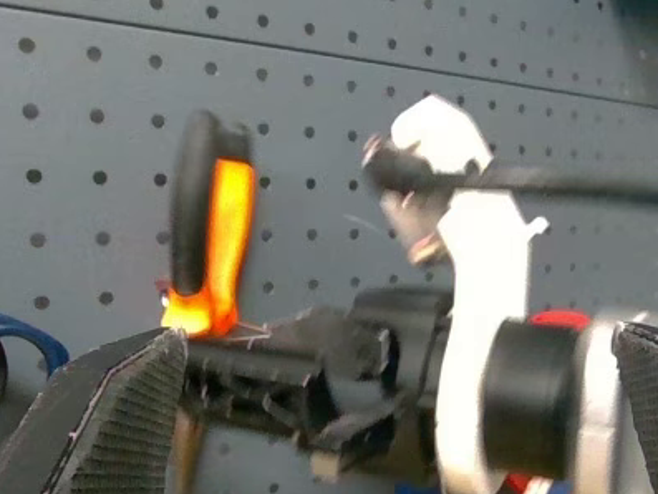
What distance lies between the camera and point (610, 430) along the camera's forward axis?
16.6 cm

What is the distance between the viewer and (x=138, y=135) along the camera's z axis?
284 mm

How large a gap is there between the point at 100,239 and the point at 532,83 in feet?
0.924

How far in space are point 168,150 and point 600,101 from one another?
1.012 ft

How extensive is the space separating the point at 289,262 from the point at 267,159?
5.0 centimetres

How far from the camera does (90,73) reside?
27.4 centimetres

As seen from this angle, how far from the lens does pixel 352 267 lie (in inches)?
13.44

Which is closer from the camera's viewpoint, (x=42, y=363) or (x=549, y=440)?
(x=549, y=440)

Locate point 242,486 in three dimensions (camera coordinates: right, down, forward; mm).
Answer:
(-42, 117, 311)

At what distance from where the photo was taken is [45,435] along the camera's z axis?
7.0 centimetres

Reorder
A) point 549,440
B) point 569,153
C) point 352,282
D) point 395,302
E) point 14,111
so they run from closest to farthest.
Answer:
point 549,440, point 395,302, point 14,111, point 352,282, point 569,153

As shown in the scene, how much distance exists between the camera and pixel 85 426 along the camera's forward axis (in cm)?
7.1

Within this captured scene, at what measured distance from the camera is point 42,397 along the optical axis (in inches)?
3.03

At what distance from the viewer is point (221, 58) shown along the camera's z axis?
30.4cm

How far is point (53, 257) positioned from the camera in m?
0.267

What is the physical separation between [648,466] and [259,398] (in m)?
0.131

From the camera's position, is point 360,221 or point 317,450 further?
point 360,221

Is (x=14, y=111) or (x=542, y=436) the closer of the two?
(x=542, y=436)

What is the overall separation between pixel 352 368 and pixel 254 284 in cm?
12.4

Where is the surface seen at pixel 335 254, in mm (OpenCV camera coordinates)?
(3, 4, 336)

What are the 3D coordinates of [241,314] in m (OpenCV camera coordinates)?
(-0.042, 0.032, 0.309)

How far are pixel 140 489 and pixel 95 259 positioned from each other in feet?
0.682

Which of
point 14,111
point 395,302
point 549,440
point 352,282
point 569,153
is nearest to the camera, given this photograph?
point 549,440
